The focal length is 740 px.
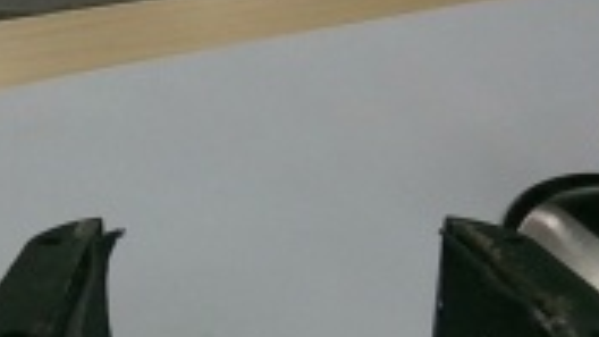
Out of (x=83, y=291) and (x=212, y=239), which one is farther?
(x=212, y=239)

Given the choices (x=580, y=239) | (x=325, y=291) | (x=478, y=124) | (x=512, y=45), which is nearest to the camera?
(x=325, y=291)

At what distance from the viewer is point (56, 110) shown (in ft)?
1.134

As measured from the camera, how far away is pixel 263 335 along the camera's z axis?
0.262 m

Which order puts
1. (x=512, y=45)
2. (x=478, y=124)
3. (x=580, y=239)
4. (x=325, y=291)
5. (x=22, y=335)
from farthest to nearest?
(x=512, y=45) → (x=478, y=124) → (x=580, y=239) → (x=325, y=291) → (x=22, y=335)

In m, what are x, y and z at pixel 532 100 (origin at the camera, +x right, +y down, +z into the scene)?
(0.124, -0.036, 0.420)

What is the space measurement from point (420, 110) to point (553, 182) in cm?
7.5

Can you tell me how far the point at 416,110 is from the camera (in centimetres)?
39.3

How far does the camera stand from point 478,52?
0.453 metres

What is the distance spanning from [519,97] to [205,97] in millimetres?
171

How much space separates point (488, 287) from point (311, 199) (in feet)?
0.771

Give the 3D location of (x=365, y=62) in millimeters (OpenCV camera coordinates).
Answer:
(36, -58, 424)

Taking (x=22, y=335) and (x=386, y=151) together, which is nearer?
(x=22, y=335)

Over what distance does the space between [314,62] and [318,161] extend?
0.289ft

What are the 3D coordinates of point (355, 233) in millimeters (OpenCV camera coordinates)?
(23, 27, 312)

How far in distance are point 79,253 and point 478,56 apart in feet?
1.289

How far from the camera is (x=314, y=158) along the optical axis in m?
0.348

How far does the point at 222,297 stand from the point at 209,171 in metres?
0.074

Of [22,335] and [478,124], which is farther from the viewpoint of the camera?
[478,124]

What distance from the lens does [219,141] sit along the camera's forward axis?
1.140ft

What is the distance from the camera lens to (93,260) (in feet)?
0.295

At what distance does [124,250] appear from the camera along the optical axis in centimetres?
28.4

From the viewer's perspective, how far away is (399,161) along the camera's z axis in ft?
1.171
